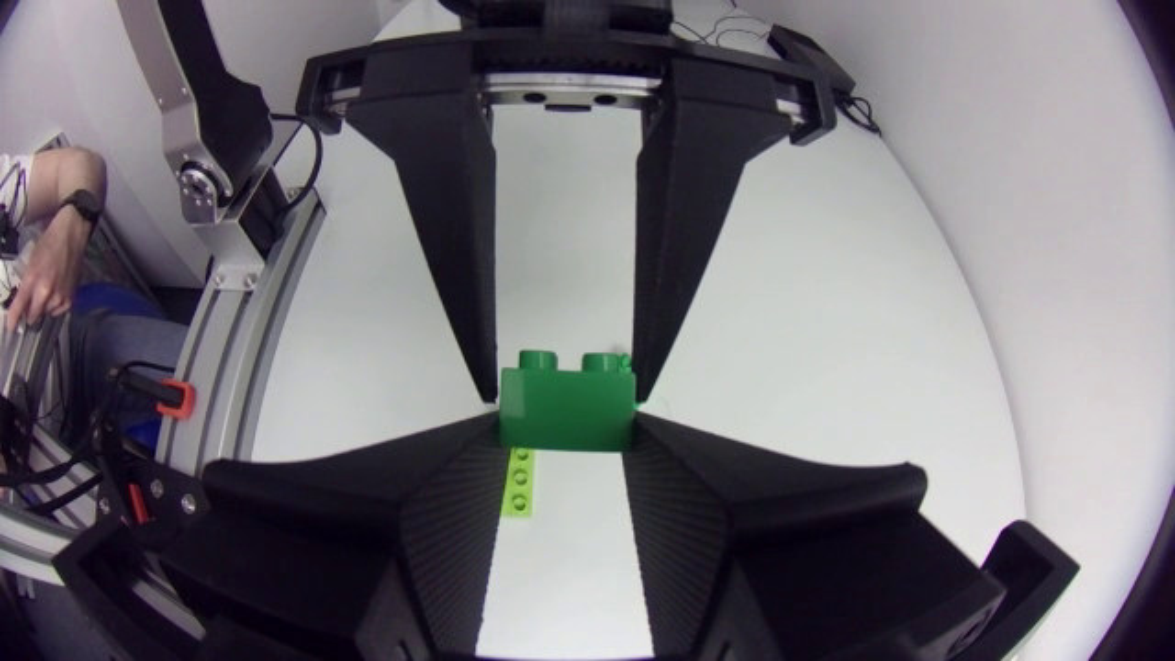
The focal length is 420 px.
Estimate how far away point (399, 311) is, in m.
0.313
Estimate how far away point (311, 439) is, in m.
0.250
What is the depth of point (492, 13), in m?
0.086
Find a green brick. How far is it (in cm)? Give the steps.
Pixel: (571, 404)
Endpoints: (499, 398), (638, 403)
Size in the image = √((638 - 499)² + (403 - 398)²) = 139 px
Physical size ≈ 3.3 cm
Depth = focal length × physical size / size in the image = 420 × 3.3 / 139 = 10.0 cm
